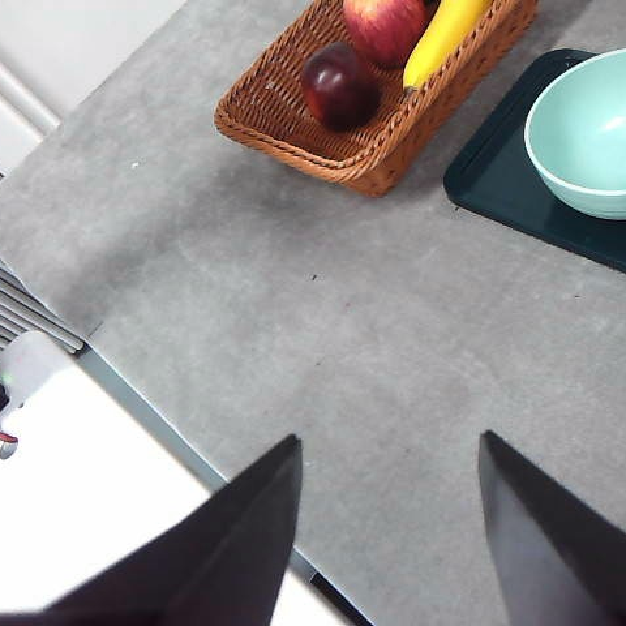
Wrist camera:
Edge to edge, how wide is the plum?
Options: 1.3 centimeters | 2.8 centimeters | 6.0 centimeters | 0.6 centimeters
Answer: 6.0 centimeters
Estimate how far the basket at x=287, y=131 lies from the plum at x=339, y=81 in the physical scene.
Options: 8.6 centimeters | 13.5 centimeters
Answer: 8.6 centimeters
